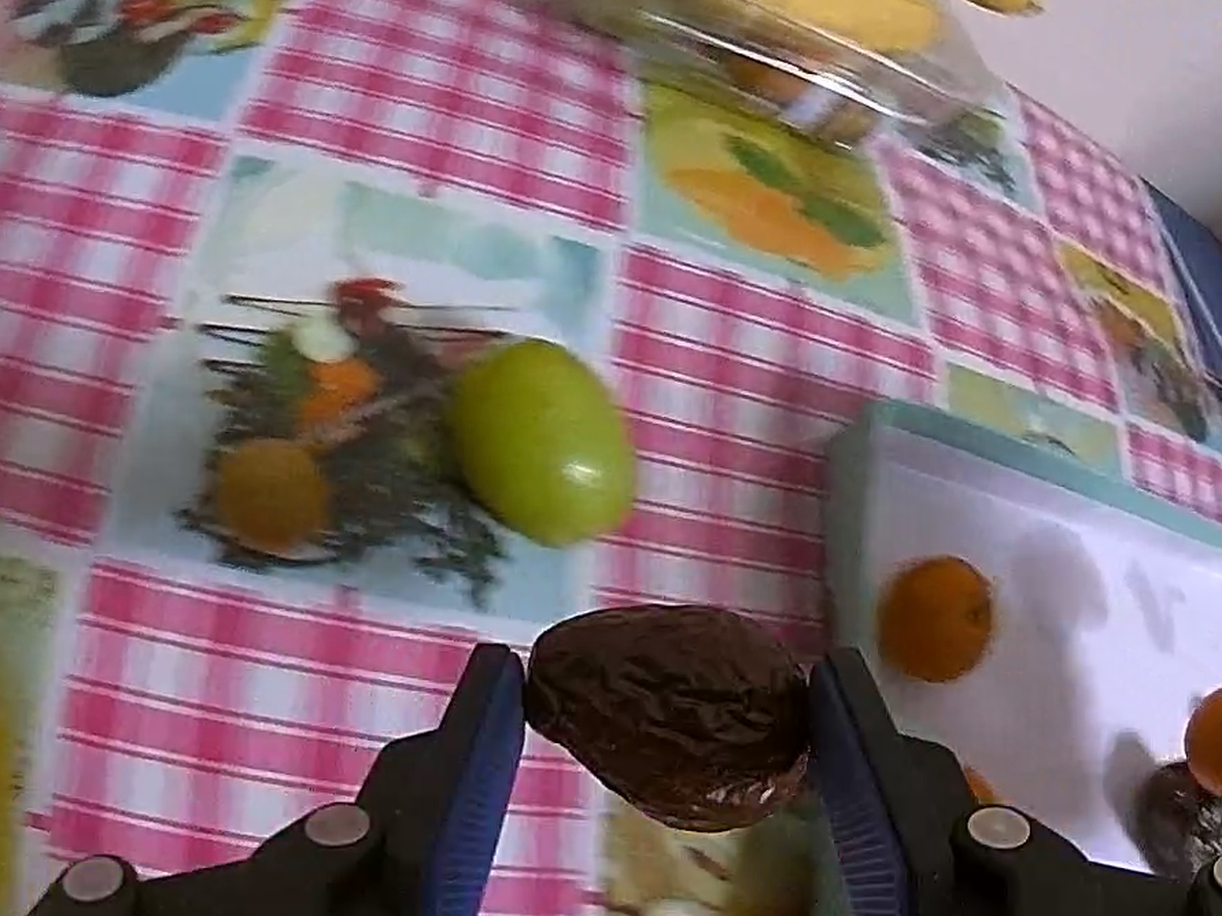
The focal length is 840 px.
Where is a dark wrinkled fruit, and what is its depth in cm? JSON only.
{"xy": [683, 708], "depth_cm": 11.3}
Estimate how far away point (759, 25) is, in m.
0.271
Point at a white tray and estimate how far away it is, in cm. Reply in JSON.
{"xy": [1125, 602], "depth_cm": 30.1}
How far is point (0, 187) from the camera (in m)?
0.173
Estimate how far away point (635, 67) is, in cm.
30.1
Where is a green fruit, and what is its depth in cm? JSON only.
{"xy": [539, 428], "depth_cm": 18.4}
